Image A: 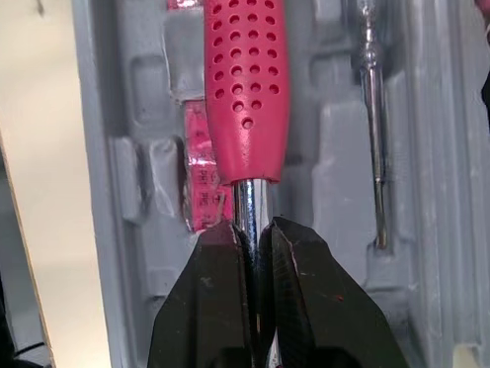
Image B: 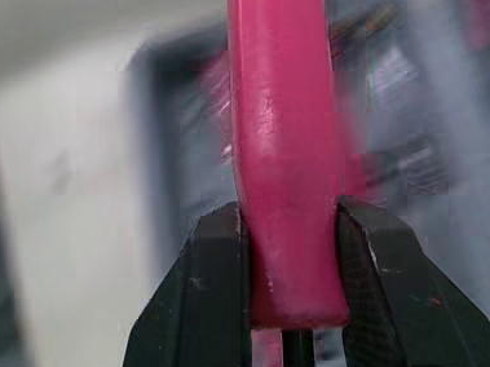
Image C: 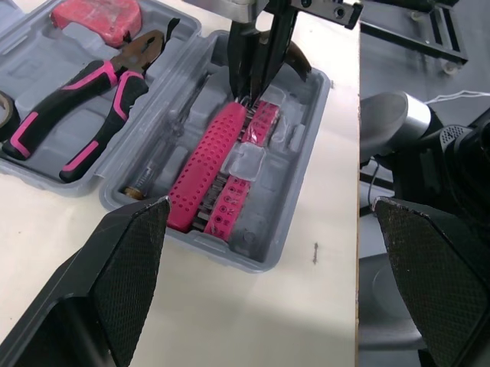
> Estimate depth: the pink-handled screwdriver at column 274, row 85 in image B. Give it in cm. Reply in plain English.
About 9 centimetres.
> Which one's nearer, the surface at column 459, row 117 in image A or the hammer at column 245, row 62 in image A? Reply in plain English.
The hammer at column 245, row 62 in image A.
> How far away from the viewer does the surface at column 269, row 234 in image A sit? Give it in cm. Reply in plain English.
Around 9 centimetres.
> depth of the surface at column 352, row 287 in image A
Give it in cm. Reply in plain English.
The camera is 7 centimetres from the surface at column 352, row 287 in image A.
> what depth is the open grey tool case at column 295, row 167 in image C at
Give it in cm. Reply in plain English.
22 centimetres from the camera.
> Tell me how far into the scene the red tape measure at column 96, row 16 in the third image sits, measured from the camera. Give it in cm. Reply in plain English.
Roughly 24 centimetres.
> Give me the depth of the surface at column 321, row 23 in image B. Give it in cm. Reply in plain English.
Roughly 10 centimetres from the viewpoint.
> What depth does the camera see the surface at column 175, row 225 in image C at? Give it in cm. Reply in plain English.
Depth: 18 centimetres.
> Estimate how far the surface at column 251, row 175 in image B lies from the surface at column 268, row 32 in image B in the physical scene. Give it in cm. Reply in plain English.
Around 3 centimetres.
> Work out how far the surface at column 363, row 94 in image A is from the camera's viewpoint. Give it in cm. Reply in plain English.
Roughly 14 centimetres.
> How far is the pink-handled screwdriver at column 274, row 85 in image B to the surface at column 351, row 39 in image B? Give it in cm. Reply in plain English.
I get 12 centimetres.
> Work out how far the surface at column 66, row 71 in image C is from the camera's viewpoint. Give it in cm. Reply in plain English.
Depth: 22 centimetres.
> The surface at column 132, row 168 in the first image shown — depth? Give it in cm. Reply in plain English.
The depth is 14 centimetres.
